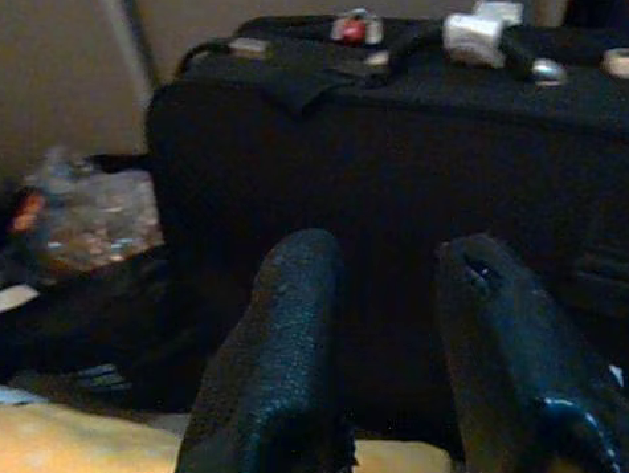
Prompt: How far is the surface at (444,80) from where the picture was taken?
Response: 51.2cm

Prompt: What's the camera depth reading for the surface at (522,94)?
Response: 47.4cm

Prompt: Work out how far the surface at (585,273) is from the surface at (405,62).
Response: 27.4cm

Prompt: depth from camera for the surface at (405,62)
Response: 55.4cm

Prompt: Looking at this photo, what's the depth of the surface at (585,273)?
Response: 48.3cm

Prompt: depth from camera for the surface at (530,298)
Response: 7.0cm

Prompt: depth from camera for the surface at (77,5)
Response: 85.2cm

